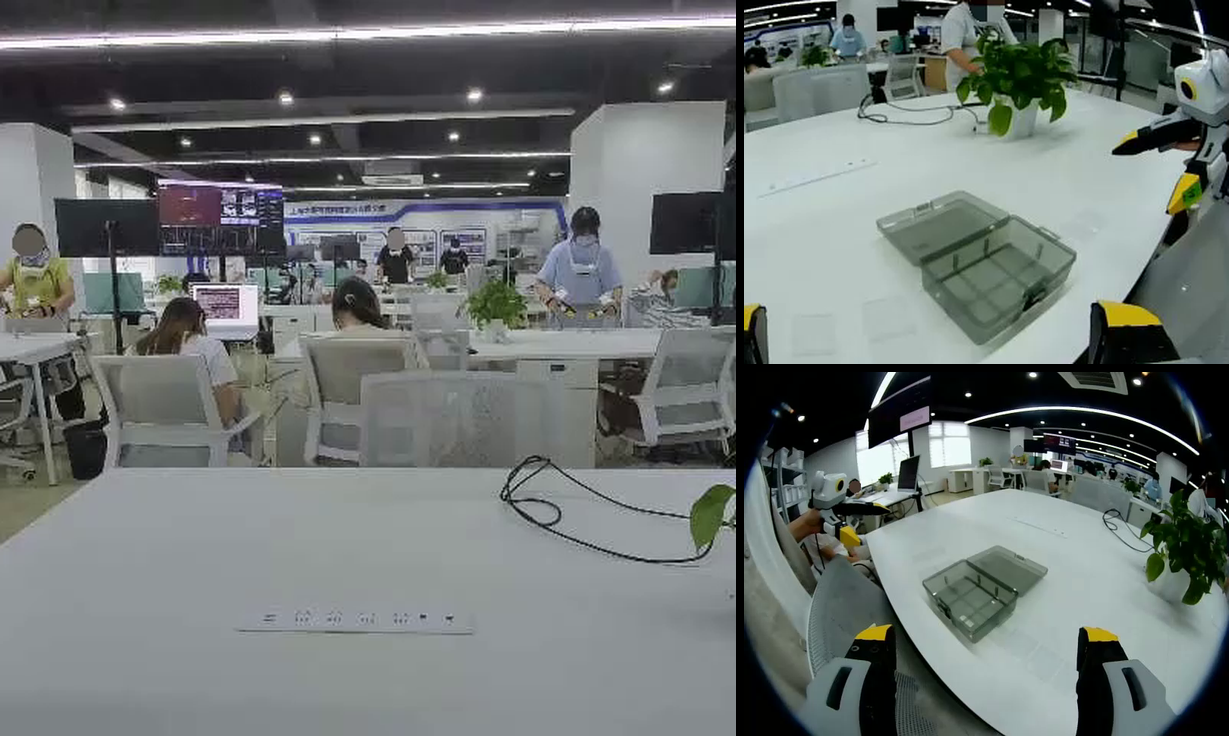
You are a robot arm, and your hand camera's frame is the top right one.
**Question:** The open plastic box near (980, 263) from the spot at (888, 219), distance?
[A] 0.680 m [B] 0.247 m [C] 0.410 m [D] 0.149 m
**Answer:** D

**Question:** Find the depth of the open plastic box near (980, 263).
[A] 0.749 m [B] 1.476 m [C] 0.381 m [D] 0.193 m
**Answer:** C

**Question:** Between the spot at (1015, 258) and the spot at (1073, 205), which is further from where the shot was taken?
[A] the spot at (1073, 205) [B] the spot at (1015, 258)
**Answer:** A

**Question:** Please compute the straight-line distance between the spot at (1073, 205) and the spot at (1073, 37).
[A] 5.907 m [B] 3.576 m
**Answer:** A

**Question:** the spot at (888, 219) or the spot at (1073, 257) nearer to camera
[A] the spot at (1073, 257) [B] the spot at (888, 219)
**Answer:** A

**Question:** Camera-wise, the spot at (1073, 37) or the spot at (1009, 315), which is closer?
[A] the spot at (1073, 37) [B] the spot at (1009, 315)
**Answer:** B

